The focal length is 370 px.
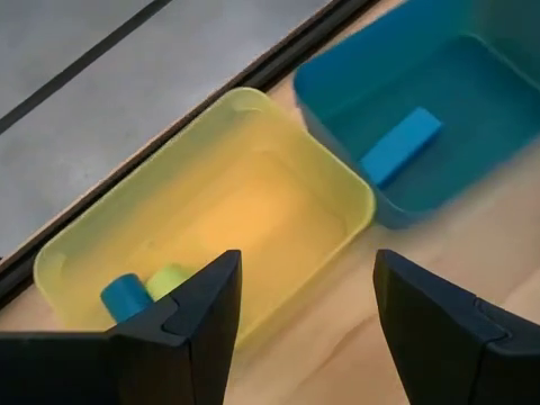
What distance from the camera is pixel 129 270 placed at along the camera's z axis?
11.00 inches

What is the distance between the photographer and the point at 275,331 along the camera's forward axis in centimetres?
25.3

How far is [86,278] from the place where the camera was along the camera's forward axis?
256 mm

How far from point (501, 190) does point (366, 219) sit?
0.417ft

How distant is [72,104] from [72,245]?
143.7cm

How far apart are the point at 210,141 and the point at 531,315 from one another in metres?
0.246

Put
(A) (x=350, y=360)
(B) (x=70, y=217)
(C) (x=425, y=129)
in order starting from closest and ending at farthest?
(A) (x=350, y=360), (C) (x=425, y=129), (B) (x=70, y=217)

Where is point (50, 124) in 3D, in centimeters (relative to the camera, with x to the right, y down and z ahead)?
(-87.7, -31.1, 143.0)

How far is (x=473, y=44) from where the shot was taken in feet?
1.007

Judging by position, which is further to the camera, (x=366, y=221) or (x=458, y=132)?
(x=458, y=132)

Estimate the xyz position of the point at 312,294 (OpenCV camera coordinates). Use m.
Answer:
(0.030, 0.065, 0.258)

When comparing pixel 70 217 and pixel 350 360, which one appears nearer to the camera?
pixel 350 360

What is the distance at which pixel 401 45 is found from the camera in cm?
28.5

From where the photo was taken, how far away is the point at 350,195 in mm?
233

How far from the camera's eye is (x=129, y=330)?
0.197 ft

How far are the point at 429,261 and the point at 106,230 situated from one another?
0.229 m

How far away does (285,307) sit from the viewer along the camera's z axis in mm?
257

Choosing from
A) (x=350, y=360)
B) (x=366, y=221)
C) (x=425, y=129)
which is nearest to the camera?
(x=366, y=221)

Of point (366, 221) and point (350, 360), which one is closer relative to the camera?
point (366, 221)

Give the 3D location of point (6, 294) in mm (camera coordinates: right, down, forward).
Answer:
(-209, 73, 281)

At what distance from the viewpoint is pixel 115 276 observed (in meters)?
0.275

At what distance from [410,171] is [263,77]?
0.142 m

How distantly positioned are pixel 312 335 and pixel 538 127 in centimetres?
22.8
